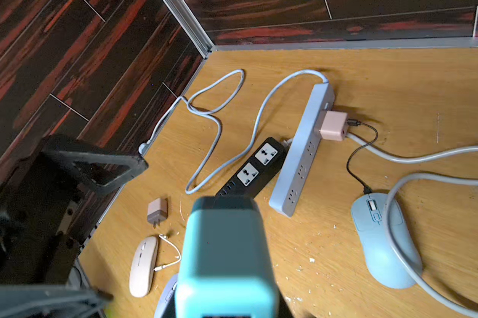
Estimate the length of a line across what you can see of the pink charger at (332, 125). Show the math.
Real span: about 4.5 cm
Endpoints: (331, 140), (335, 111)
Apparent span = sqrt((335 - 331)^2 + (140 - 111)^2) = 29 px
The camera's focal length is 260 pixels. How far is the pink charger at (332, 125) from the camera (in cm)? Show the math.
Distance from the camera = focal length * real span / apparent span = 260 * 4.5 / 29 = 40.3 cm
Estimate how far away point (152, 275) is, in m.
0.525
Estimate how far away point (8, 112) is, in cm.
60.3
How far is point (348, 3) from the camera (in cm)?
48.2
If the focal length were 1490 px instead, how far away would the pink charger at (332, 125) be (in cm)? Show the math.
Distance from the camera = focal length * real span / apparent span = 1490 * 4.5 / 29 = 231.2 cm
